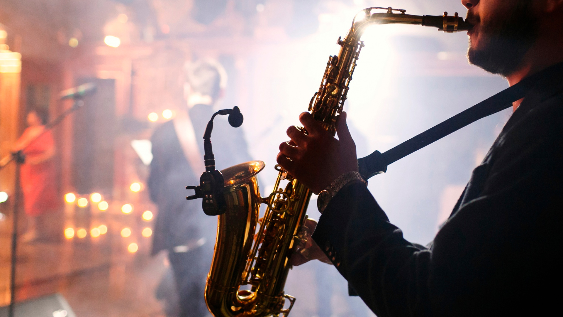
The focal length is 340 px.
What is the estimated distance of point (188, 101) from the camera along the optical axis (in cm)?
484

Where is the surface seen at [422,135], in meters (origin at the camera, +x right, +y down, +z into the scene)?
(0.46, -0.08, 1.10)

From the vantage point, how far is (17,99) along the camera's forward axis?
5.31m

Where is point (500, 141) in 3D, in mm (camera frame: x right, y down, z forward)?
(489, -38, 752)

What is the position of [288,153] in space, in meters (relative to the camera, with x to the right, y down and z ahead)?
(0.02, -0.02, 0.95)

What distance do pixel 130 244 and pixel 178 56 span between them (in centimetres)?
296

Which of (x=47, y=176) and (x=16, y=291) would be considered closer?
(x=16, y=291)

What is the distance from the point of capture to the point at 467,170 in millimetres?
4512

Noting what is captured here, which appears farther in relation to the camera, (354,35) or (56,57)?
(56,57)

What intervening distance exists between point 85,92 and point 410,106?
3800 mm

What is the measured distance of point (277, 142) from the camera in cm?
445

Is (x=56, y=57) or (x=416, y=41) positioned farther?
(x=56, y=57)

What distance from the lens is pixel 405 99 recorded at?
446cm

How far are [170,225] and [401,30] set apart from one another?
3.60 meters

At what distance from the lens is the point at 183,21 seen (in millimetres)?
4887

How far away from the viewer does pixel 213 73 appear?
3.82 meters

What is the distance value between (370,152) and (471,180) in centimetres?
348

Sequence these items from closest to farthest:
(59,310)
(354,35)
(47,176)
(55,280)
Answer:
(354,35) → (59,310) → (55,280) → (47,176)

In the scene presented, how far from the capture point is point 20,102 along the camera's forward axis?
5.32 metres

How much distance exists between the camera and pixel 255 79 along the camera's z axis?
4758mm

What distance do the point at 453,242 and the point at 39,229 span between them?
6.34 meters

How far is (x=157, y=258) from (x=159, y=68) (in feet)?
9.31

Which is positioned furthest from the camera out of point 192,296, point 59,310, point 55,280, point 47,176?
point 47,176
